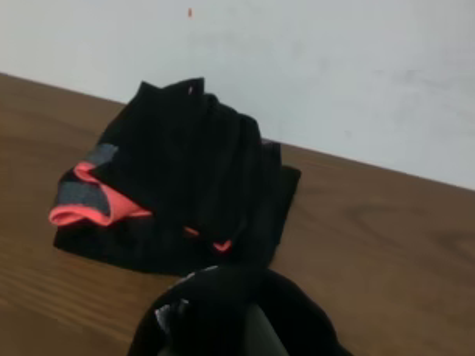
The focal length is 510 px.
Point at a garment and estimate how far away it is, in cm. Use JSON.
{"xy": [173, 199], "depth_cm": 49.1}
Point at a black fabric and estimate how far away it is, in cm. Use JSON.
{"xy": [201, 324], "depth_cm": 8.1}
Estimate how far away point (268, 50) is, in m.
0.638
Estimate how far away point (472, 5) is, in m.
0.531
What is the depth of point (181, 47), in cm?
67.4
